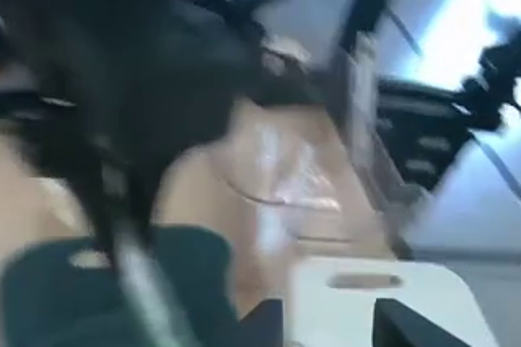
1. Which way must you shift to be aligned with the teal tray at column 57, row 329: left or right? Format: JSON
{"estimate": "left"}
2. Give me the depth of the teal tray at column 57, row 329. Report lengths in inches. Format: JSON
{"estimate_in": 13.6}
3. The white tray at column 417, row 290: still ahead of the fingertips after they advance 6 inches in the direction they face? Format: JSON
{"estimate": true}
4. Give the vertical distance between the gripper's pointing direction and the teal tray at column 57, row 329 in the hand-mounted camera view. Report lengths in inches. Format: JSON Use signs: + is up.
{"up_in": -5.1}
